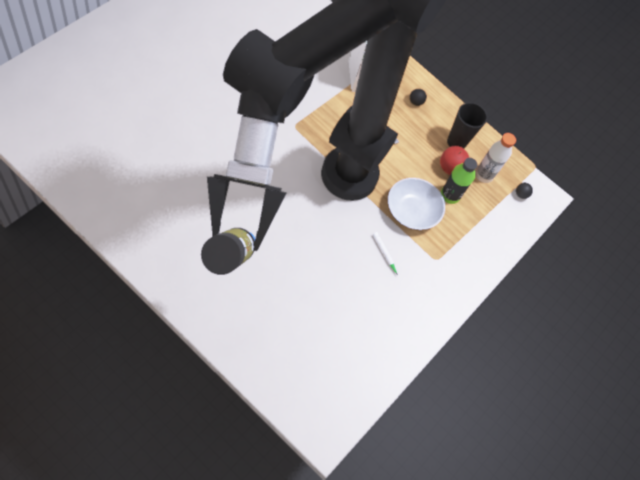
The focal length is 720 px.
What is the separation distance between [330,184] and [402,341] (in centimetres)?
38.1

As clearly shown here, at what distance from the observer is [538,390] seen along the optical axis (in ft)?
7.09

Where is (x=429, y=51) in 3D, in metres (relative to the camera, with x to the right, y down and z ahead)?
(0.408, -0.702, 2.687)

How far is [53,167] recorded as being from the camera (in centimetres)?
155.1

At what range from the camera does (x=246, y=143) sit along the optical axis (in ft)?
3.72

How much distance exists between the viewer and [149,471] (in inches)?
74.36

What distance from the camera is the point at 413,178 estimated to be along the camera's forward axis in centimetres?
164.6

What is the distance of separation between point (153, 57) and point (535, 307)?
4.526ft

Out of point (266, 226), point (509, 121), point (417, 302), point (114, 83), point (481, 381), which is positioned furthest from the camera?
point (509, 121)

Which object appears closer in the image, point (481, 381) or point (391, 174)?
point (391, 174)

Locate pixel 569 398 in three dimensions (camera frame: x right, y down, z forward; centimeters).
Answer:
(74.9, 47.6, 216.6)

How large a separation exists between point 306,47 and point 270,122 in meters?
0.13

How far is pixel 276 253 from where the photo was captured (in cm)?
154.5

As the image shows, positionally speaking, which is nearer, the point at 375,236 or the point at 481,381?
the point at 375,236

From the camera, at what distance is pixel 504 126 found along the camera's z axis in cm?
258.7

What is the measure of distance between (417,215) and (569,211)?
104.4cm

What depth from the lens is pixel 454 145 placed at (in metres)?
1.72
